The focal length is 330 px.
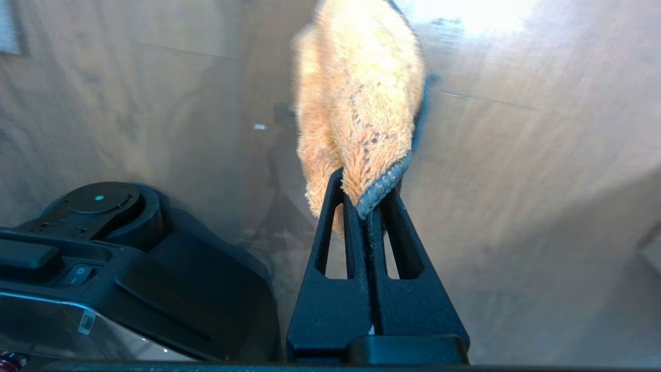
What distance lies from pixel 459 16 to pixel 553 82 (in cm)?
14.5

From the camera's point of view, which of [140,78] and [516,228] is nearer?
[140,78]

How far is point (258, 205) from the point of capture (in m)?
0.513

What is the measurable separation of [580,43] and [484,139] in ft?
0.478

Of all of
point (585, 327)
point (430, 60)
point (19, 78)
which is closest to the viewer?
point (430, 60)

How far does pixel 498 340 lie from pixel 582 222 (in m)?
0.275

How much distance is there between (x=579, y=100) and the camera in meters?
0.408

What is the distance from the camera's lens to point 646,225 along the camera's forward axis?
483mm

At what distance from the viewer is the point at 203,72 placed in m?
0.423

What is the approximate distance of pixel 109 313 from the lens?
1.004ft

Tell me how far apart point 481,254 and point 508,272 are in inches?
2.39

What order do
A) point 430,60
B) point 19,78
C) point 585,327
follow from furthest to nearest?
point 585,327
point 19,78
point 430,60

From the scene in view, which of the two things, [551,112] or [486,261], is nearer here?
[551,112]

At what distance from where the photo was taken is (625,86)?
0.397 meters

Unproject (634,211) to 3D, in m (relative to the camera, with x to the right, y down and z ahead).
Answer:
(0.442, 0.043, 0.474)

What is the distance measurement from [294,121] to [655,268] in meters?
0.584

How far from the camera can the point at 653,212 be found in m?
0.473

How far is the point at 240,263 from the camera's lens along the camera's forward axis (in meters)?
0.558

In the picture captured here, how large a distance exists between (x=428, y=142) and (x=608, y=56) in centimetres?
22.4

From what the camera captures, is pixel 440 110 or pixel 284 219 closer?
pixel 440 110

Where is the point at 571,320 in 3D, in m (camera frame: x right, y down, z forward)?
(0.427, 0.246, 0.576)

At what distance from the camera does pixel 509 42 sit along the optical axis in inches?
15.09

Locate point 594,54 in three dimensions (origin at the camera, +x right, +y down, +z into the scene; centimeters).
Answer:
(30.9, -14.8, 38.3)
